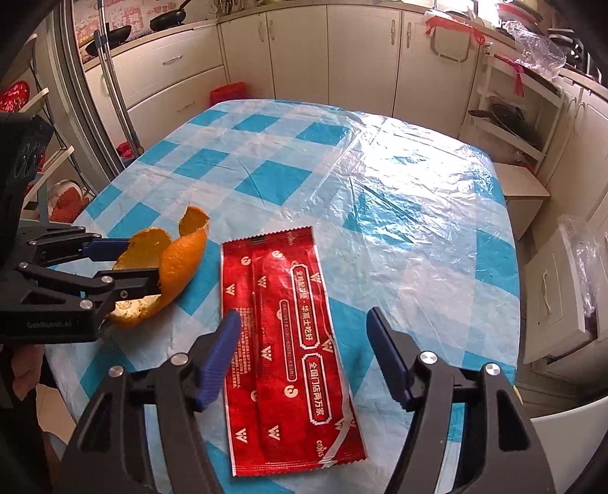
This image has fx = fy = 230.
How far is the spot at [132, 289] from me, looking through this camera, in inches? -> 4 inches.
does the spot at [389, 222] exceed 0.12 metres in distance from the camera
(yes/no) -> Yes.
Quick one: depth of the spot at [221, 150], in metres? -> 0.26 metres.
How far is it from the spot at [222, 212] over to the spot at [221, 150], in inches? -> 5 inches.
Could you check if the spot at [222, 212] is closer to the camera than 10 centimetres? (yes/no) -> No.
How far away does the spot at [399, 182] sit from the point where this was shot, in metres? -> 0.21 metres.
